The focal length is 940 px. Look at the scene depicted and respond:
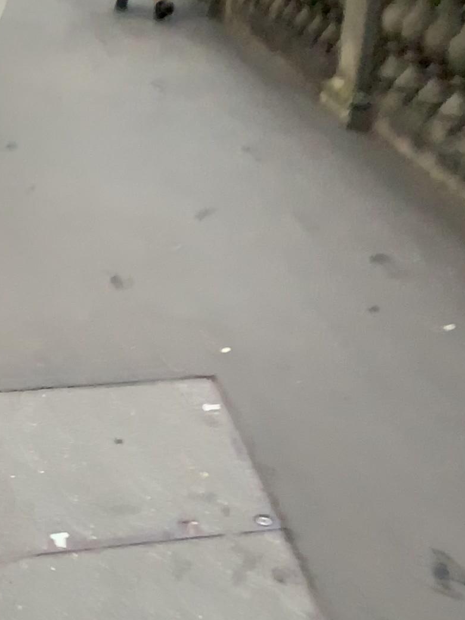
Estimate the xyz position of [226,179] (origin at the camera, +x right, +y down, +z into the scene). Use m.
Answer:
(-0.03, -0.58, 4.25)

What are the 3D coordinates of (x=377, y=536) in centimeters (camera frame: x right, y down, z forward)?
(33, 51, 212)

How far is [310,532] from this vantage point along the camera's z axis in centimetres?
212

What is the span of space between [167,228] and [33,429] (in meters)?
1.46

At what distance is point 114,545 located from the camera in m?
2.03

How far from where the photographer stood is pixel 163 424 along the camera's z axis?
248 centimetres

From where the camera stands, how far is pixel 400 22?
187 inches

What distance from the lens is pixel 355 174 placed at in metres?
4.45

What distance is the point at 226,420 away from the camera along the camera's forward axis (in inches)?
99.1

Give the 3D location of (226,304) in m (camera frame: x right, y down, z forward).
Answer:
(-0.02, -0.02, 3.15)

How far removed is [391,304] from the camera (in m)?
3.24

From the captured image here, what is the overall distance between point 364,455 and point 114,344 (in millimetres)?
873

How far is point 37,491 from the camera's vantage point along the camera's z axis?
217cm

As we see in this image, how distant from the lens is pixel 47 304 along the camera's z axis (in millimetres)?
3059
